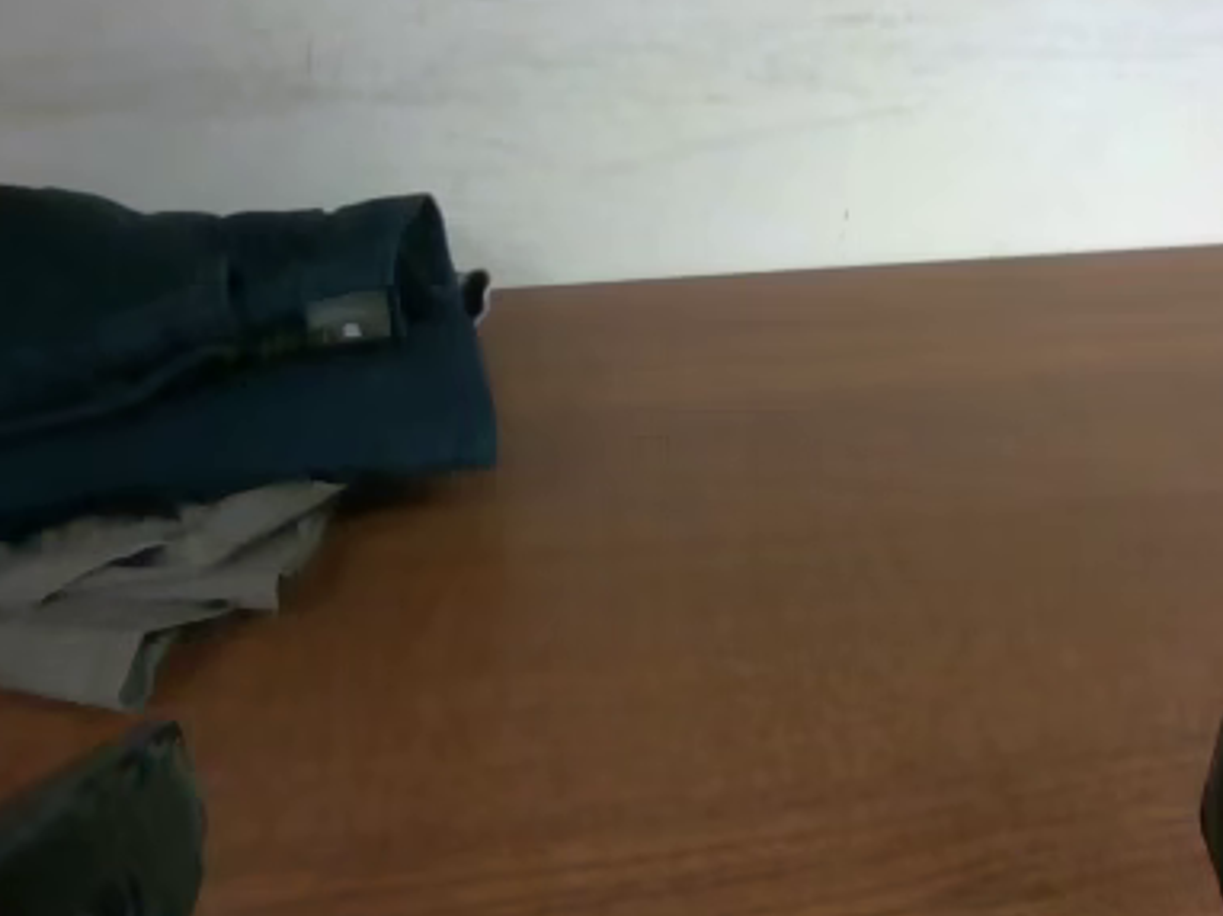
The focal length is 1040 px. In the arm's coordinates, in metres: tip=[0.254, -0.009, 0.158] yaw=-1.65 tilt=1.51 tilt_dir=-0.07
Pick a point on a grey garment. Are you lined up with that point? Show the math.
Grey garment: at (49, 613)
Where the gripper would land if it went straight down: below the picture
Gap right in the picture ~ -0.228 m
Gap up in the picture ~ 0.200 m
Picture right, in the arm's axes = (cos(yaw), sin(yaw)) = (cos(-1.65), sin(-1.65)) = (-0.079, -0.997)
Picture up, in the arm's axes = (-sin(yaw), cos(yaw)) = (0.997, -0.079)
Move = gap right * picture right + gap up * picture up = -0.228 * (-0.079, -0.997) + 0.200 * (0.997, -0.079) = (0.217, 0.212) m
Target = tip + move = (0.254, -0.009) + (0.217, 0.212) = (0.471, 0.203) m
Distance to move = sqrt(0.217**2 + 0.212**2) = 0.303 m
Lined up (within 0.02 m)? 0.303 >= 0.02, so no
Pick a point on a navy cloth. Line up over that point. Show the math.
Navy cloth: at (78, 363)
Where the gripper would land if it went straight down: below the picture
Gap right in the picture ~ -0.229 m
Gap up in the picture ~ 0.260 m
Picture right, in the arm's axes = (cos(yaw), sin(yaw)) = (cos(-1.65), sin(-1.65)) = (-0.079, -0.997)
Picture up, in the arm's axes = (-sin(yaw), cos(yaw)) = (0.997, -0.079)
Move = gap right * picture right + gap up * picture up = -0.229 * (-0.079, -0.997) + 0.260 * (0.997, -0.079) = (0.277, 0.208) m
Target = tip + move = (0.254, -0.009) + (0.277, 0.208) = (0.531, 0.199) m
Distance to move = sqrt(0.277**2 + 0.208**2) = 0.346 m
Lined up before moving (within 0.02 m)? 0.346 >= 0.02, so no
